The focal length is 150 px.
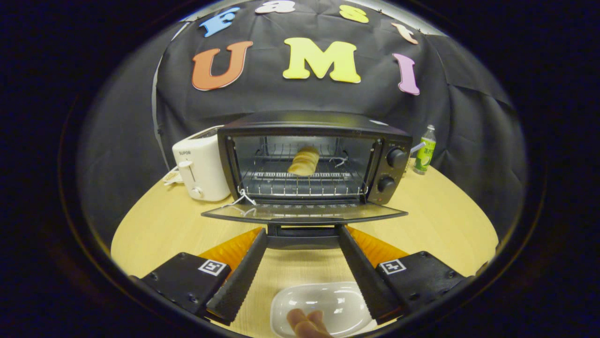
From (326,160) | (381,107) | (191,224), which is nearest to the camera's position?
(191,224)

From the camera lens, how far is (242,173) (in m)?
0.262

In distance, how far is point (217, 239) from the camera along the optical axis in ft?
0.690

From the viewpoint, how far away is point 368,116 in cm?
59.5

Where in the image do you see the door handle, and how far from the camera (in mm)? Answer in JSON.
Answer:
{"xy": [302, 232], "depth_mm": 144}

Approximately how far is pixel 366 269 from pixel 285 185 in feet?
0.795

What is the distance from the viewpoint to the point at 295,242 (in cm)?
13.5

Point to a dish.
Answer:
(323, 305)

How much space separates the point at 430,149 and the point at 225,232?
0.624 metres

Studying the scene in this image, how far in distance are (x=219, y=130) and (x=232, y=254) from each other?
0.600ft

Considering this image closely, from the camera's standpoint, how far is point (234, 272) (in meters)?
0.067

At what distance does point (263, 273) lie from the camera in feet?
0.544

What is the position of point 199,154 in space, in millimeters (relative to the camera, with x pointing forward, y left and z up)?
(228, 187, 43)

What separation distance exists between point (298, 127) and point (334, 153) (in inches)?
9.81

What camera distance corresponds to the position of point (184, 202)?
0.283 meters

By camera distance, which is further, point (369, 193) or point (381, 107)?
point (381, 107)

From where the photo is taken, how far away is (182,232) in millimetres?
205

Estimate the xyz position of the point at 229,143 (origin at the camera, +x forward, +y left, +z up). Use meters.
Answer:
(0.202, 0.108, 0.052)
